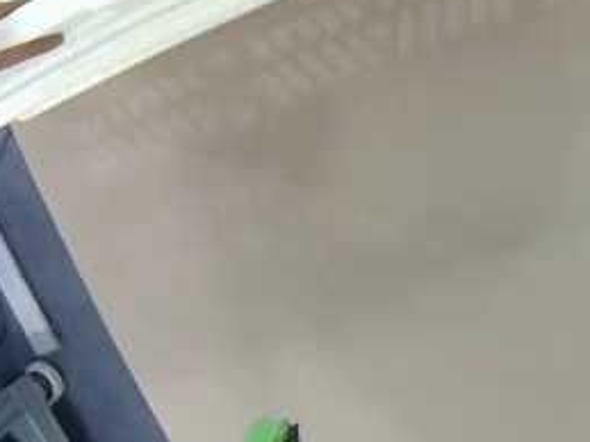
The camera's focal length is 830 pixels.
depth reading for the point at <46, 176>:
429 mm
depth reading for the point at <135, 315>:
439 mm
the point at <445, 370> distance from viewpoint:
395 mm
